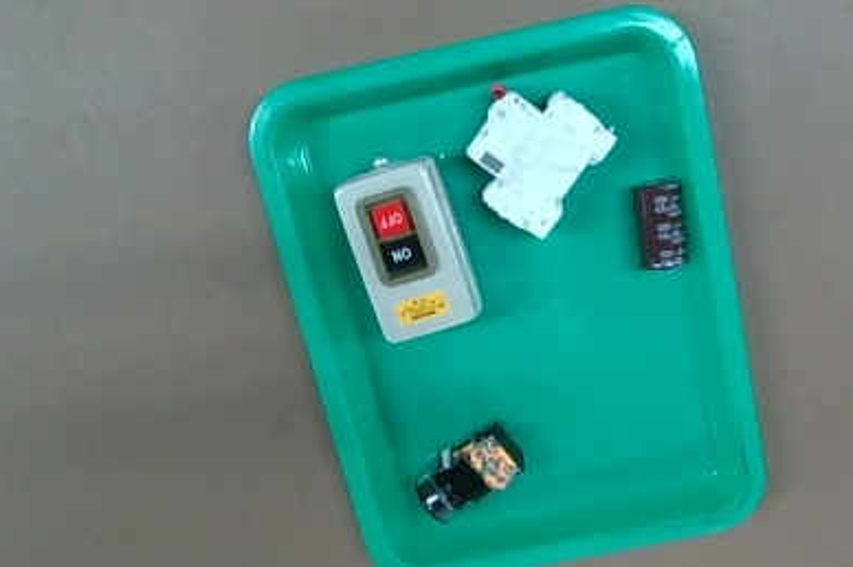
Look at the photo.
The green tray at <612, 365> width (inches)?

It measures about 10.3in.

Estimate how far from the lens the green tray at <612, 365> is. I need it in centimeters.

Approximately 55.2cm.

